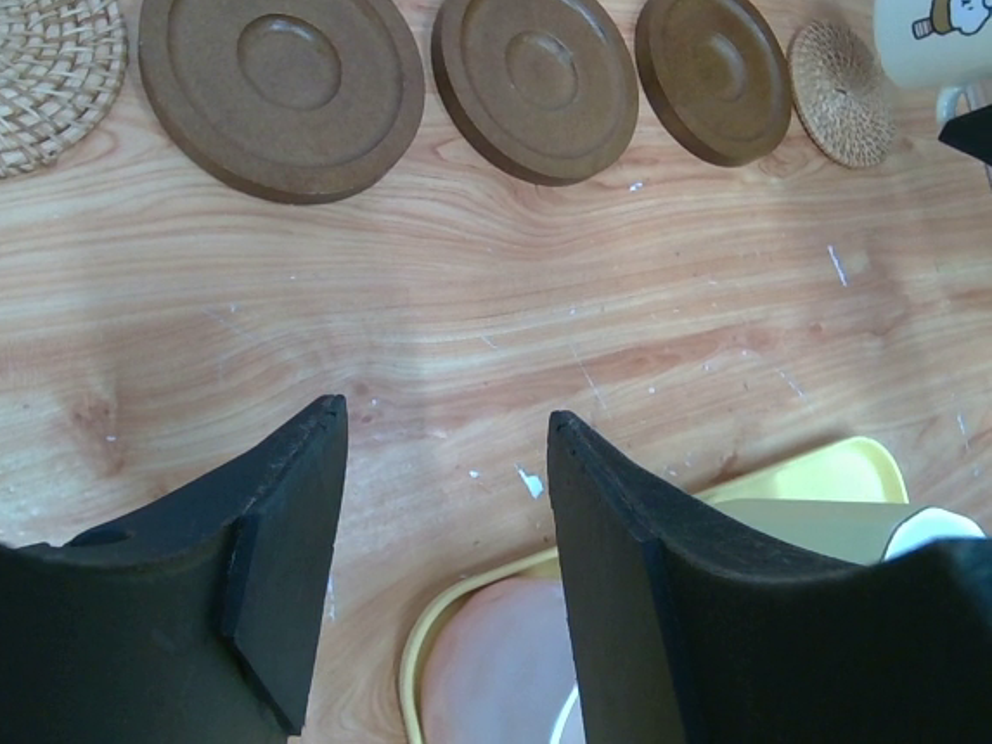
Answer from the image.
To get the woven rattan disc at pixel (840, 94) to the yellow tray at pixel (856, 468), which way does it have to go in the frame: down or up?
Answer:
down
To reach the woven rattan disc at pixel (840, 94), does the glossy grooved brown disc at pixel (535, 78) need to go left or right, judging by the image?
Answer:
right
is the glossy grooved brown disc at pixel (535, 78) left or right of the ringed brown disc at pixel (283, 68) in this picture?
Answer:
right
